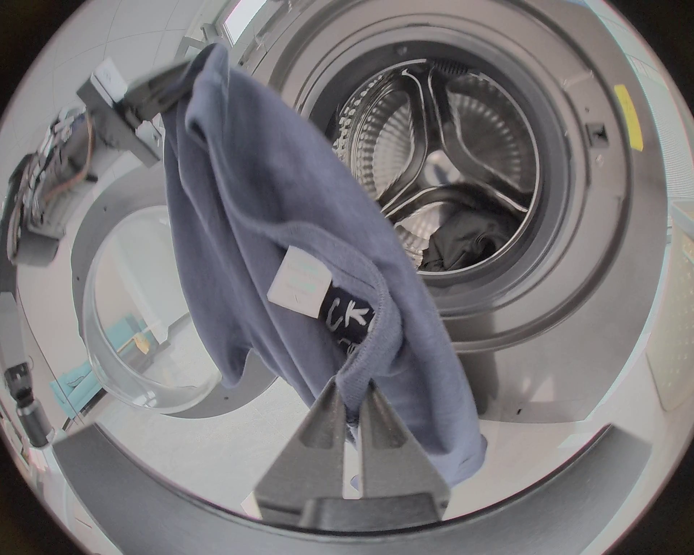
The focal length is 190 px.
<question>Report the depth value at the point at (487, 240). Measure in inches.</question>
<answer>8.8 in.</answer>
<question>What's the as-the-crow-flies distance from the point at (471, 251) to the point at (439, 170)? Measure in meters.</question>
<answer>0.241 m.</answer>
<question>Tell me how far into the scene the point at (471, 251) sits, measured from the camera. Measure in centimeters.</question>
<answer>24.3 cm.</answer>
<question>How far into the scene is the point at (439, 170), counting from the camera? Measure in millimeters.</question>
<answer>365 mm.</answer>
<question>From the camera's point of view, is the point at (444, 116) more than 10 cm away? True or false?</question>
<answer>True.</answer>
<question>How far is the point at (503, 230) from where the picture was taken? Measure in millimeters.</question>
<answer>205 mm.</answer>
